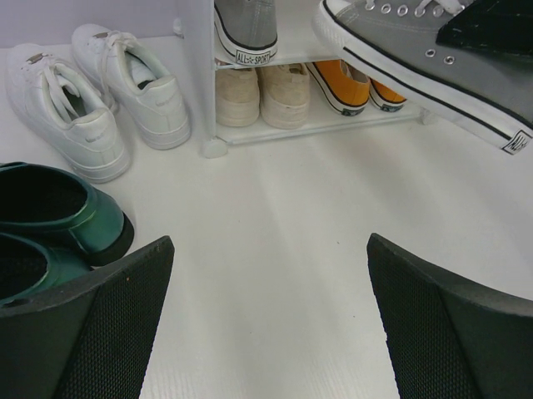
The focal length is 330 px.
**Question:** As the camera sees it, are both 'the gripper isn't left of the green shoe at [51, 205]' and 'the green shoe isn't right of the gripper' true?
A: yes
B: no
**Answer:** A

**Question:** If the green shoe and the sneaker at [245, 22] swapped places, on which side of the green shoe would the sneaker then be in the image, left or right?
A: left
B: right
**Answer:** A

